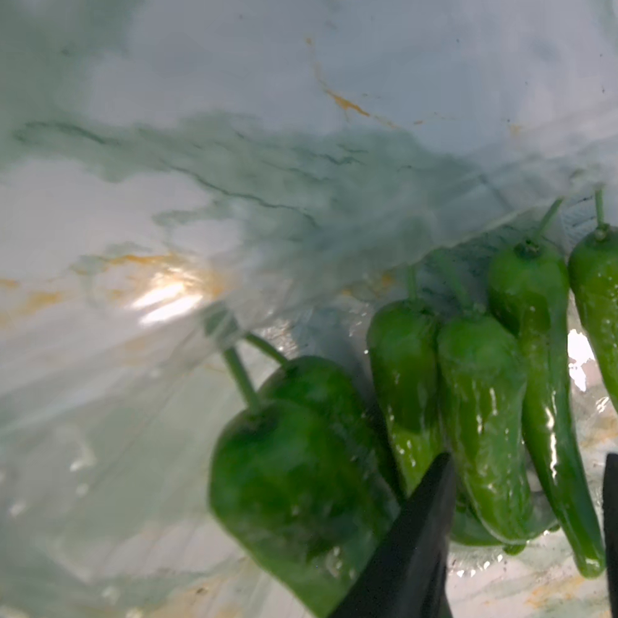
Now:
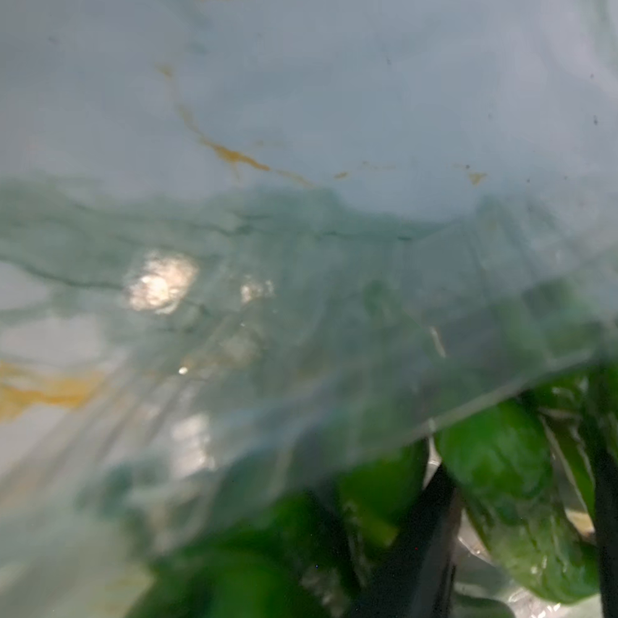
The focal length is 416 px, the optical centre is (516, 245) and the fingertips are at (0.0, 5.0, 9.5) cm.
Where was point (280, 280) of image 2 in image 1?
[367, 202]
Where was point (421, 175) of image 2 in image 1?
[474, 126]
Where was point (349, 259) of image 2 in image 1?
[419, 188]
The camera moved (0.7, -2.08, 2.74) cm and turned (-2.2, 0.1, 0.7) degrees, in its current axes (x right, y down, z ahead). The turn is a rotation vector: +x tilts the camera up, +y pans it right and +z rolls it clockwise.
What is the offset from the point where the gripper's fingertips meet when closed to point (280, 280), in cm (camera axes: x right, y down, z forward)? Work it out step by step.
Same point in image 1: (367, 202)
Lens distortion: small
Corrected for the turn = (367, 202) rotated by (2.2, -0.1, -0.7) degrees = (365, 188)
Shift in y = 188 − 280 = -92 px
Pixels from centre = 188 − 245 = -57 px
Depth = (focal length × move down − pixels from centre × move ahead) ÷ shift = (416 × (-2.08) − (-57) × 2.74) ÷ (-92) = (-865.28 − (-156.18)) ÷ (-92) = -709.1 ÷ (-92) = 7.7 cm
Right of the camera = (x − centre x) × depth ÷ focal length = (280 − 516) × 7.7 ÷ 416 = -4.4 cm
Down from the camera = (y − centre y) × depth ÷ focal length = (280 − 245) × 7.7 ÷ 416 = 0.6 cm
From the fingertips = (right, down, depth) − fingertips = (-4.4, 0.6, 7.7) − (0.0, 5.0, 9.5) = (-4.4, -4.4, -1.8) cm
Is that point where the fingertips would close? no
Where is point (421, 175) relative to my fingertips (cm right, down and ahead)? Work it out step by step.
Same point in image 1: (474, 126)
Lens distortion: small, but non-square pixels can throw off triangulation
Depth by eye ≈ 8.0 cm
Right of the camera = (x − centre x) × depth ÷ focal length = (421 − 516) × 8.0 ÷ 416 = -1.8 cm
Down from the camera = (y − centre y) × depth ÷ focal length = (175 − 245) × 8.0 ÷ 416 = -1.3 cm
From the fingertips = (right, down, depth) − fingertips = (-1.8, -1.3, 8.0) − (0.0, 5.0, 9.5) = (-1.8, -6.3, -1.5) cm
Is that point where the fingertips would close? no
